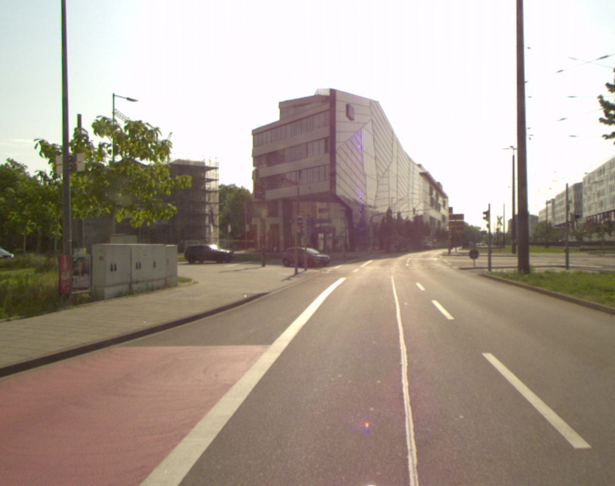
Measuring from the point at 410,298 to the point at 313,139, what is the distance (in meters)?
56.8

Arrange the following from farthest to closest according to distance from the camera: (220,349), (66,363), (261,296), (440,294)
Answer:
(261,296) > (440,294) > (220,349) > (66,363)

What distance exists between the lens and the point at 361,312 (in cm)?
1146

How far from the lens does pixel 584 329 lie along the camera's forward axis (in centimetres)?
779

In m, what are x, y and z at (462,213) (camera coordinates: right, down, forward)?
(20.66, -3.85, 61.49)

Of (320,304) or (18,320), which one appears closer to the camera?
(18,320)

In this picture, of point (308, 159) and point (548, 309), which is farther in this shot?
point (308, 159)

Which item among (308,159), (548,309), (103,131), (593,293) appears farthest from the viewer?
(308,159)

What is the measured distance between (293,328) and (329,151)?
195ft

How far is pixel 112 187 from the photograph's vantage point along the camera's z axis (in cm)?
1885

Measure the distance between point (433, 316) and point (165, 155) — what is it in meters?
11.6

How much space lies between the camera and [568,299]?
1112 centimetres

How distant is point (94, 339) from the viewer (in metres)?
8.72

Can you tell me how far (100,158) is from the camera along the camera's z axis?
17911 millimetres

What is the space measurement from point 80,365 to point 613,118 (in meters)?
11.4

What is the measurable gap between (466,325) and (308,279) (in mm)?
14835

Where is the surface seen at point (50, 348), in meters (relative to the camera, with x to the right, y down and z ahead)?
(-3.96, 1.66, 8.16)

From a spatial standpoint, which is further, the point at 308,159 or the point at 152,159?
the point at 308,159

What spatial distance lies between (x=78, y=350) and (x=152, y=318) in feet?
9.35

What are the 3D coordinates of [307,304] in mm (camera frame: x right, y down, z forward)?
(94, 1710, 13650)

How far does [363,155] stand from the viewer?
76807mm

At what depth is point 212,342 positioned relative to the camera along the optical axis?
8.73 metres

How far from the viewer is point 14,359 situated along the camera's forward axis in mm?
7416
